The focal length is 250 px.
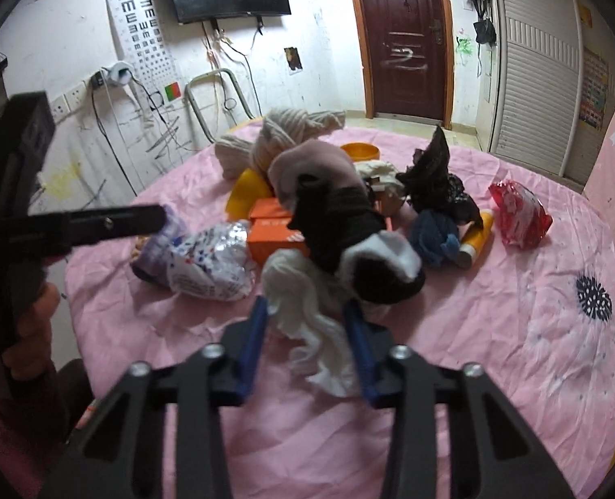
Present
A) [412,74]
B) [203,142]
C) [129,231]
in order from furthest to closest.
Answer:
1. [412,74]
2. [203,142]
3. [129,231]

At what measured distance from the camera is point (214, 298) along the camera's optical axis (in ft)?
0.468

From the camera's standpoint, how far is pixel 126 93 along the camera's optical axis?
0.594 meters

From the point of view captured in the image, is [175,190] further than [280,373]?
Yes

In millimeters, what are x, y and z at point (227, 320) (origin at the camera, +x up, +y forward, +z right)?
(-42, 138, -47)

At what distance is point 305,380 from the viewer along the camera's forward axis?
4.36 inches

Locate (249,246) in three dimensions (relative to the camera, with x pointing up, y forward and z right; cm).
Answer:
(0.2, 15.4, -3.7)

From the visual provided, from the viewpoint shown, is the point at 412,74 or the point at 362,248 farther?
the point at 412,74

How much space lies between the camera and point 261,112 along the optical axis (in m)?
1.316

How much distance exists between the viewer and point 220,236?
0.152 metres

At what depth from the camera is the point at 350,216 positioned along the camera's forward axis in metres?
0.106

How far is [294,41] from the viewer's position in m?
1.357

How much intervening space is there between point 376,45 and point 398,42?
219mm

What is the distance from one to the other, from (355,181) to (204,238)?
0.316ft

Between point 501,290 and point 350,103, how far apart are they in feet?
8.829

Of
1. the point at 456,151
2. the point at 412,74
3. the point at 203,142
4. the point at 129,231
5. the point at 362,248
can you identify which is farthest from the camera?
the point at 412,74

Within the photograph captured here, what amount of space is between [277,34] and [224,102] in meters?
0.737

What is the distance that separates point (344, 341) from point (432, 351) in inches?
2.02

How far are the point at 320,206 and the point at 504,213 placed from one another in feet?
0.483

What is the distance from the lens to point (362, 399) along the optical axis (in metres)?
0.100

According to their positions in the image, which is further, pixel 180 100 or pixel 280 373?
pixel 180 100

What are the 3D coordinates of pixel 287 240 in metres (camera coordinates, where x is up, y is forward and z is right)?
(0.006, 0.147, -0.012)

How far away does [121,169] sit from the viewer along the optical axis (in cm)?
69.0
